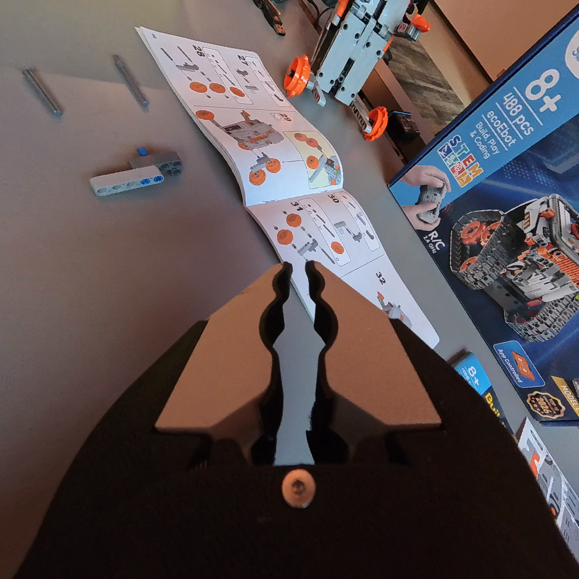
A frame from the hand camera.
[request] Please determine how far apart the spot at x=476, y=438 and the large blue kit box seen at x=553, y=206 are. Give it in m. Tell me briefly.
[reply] 0.279 m or so.
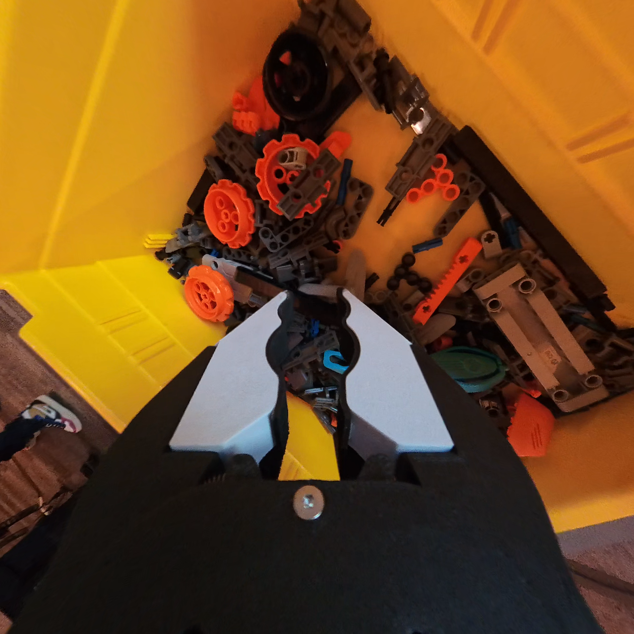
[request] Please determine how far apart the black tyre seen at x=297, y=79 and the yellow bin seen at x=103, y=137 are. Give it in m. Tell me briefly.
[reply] 0.090 m or so.
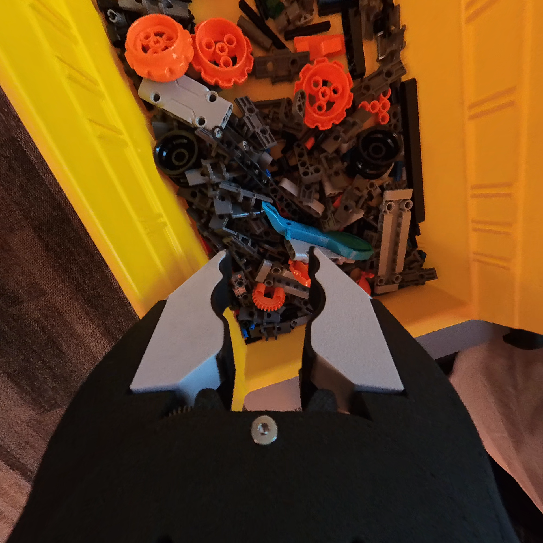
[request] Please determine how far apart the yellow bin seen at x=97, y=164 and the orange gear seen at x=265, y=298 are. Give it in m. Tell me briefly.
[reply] 0.137 m or so.
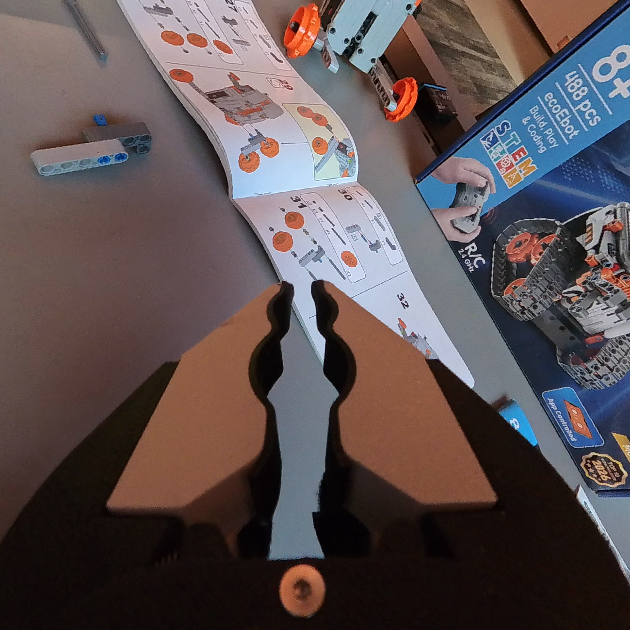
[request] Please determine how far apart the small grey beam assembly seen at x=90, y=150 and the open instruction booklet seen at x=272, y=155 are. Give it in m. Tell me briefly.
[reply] 0.104 m or so.
